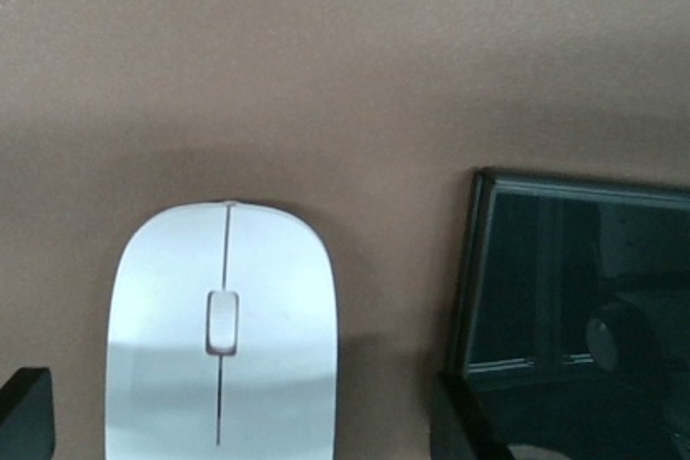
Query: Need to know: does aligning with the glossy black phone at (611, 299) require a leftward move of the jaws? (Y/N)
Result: N
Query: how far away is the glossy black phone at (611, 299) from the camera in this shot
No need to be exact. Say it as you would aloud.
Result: sixteen centimetres
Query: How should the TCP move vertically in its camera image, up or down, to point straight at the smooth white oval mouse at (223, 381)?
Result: up
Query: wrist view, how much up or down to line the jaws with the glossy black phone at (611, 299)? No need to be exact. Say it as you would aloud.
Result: up by three centimetres
